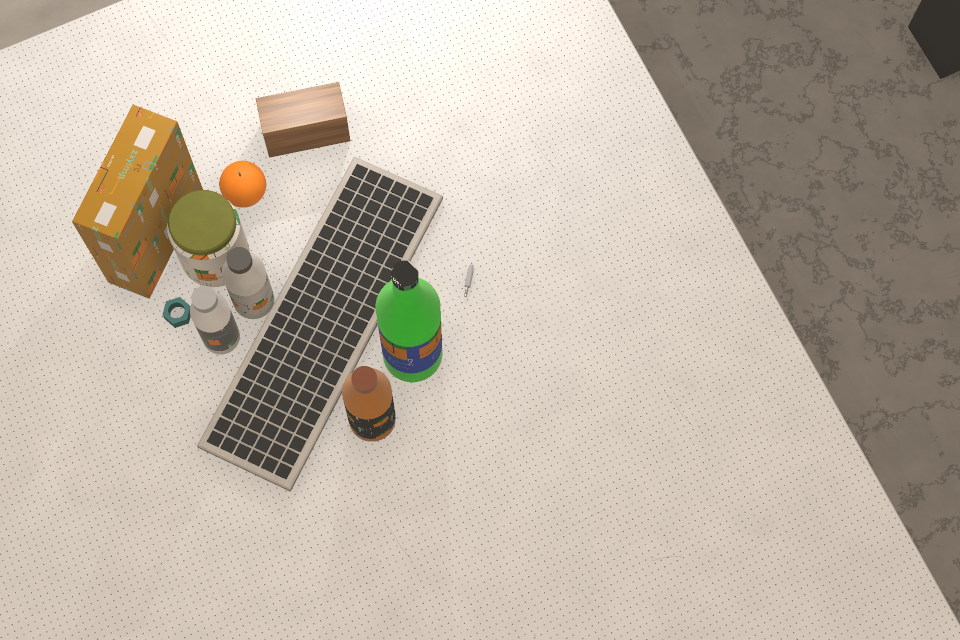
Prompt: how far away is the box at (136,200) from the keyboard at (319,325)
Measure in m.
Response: 0.30 metres

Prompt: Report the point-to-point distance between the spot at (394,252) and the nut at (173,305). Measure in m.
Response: 0.29 metres

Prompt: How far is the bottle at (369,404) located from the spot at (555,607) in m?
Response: 0.34 metres

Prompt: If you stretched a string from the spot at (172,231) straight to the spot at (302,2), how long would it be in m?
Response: 0.43 metres

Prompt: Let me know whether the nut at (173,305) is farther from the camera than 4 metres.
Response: Nope

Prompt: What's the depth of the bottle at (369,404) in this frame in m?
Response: 1.97 metres

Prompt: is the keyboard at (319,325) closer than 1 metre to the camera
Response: Nope

